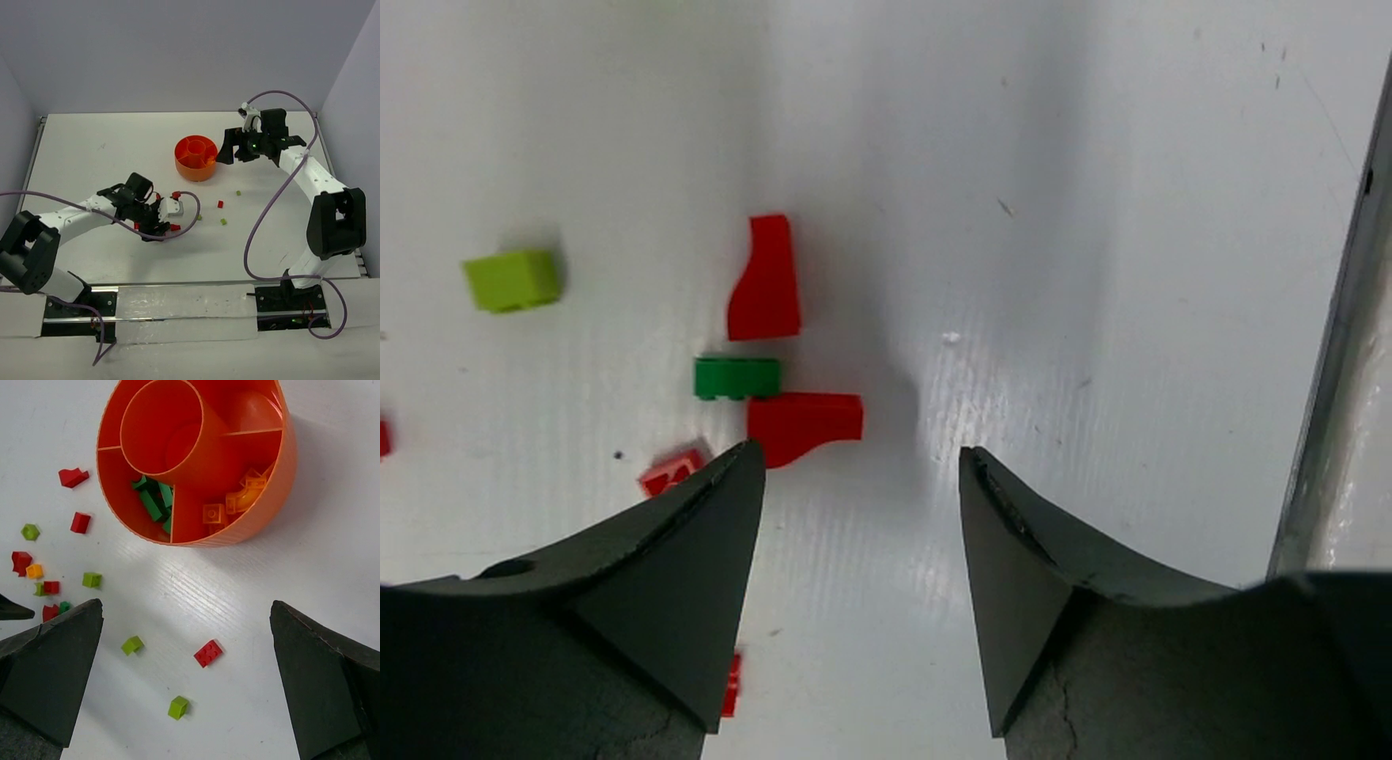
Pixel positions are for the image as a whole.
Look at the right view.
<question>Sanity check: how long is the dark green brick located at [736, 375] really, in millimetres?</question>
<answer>around 25 millimetres</answer>
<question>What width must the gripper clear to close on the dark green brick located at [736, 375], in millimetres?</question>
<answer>The dark green brick located at [736, 375]: about 12 millimetres.</answer>
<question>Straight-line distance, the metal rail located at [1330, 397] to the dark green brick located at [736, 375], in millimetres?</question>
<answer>I get 189 millimetres.</answer>
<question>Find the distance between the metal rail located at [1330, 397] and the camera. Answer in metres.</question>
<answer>Depth: 0.20 metres.</answer>
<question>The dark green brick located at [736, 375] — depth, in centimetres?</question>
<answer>About 18 centimetres from the camera.</answer>
